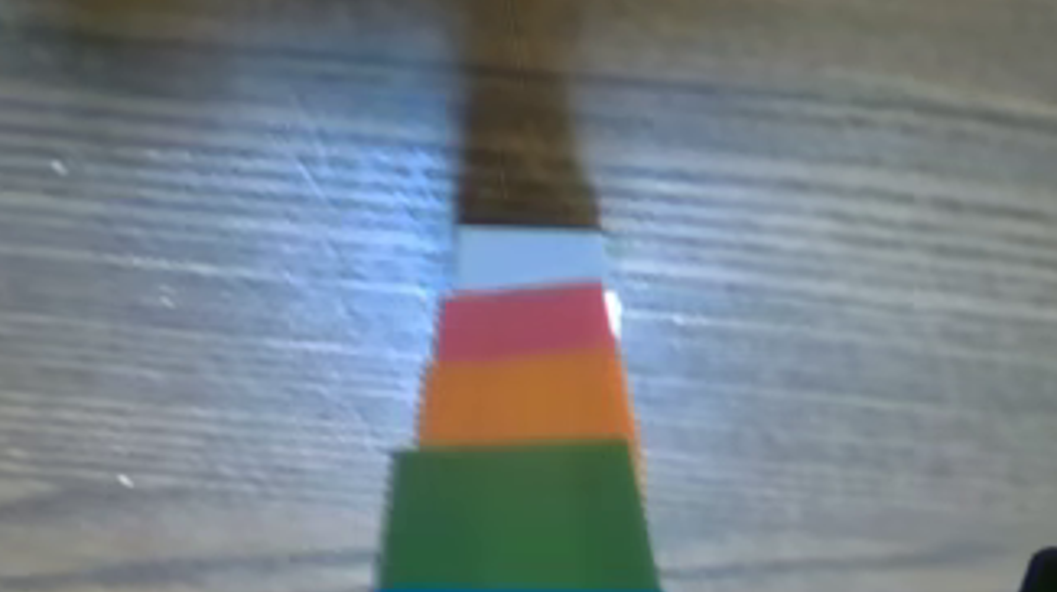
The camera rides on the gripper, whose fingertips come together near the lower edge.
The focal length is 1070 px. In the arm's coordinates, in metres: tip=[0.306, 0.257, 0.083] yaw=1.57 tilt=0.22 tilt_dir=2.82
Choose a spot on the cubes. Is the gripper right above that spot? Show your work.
Cubes: at (525, 557)
Spot straight below the gripper: (503, 589)
Error right in the picture ≈ 0.002 m
Error up in the picture ≈ 0.000 m
Picture right, in the arm's axes = (cos(yaw), sin(yaw)) = (cos(1.57), sin(1.57)) = (0.001, 1.000)
Picture up, in the arm's axes = (-sin(yaw), cos(yaw)) = (-1.000, 0.001)
Move = error right × picture right + error up × picture up = 0.002 × (0.001, 1.000) + 0.000 × (-1.000, 0.001) = (0.000, 0.002) m
Goal = tip + move = (0.306, 0.257) + (0.000, 0.002) = (0.306, 0.259) m
Length of the move = √(0.000² + 0.002²) = 0.002 m
Lined up (within 0.02 m)? 0.002 < 0.02, so yes
